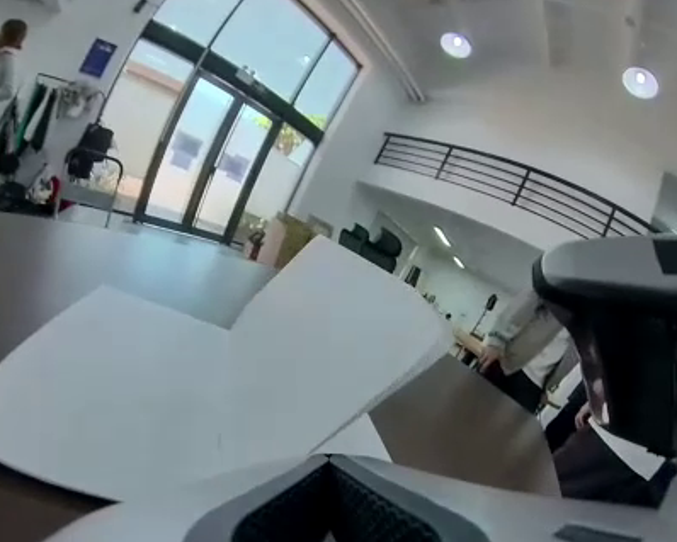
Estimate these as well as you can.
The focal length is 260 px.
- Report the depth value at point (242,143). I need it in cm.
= 401.2
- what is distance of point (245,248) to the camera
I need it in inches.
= 179.3
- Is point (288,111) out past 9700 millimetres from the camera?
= no
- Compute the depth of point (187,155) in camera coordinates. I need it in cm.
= 348.0
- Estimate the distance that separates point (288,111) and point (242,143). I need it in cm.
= 99.9
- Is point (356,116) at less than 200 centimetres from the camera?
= no
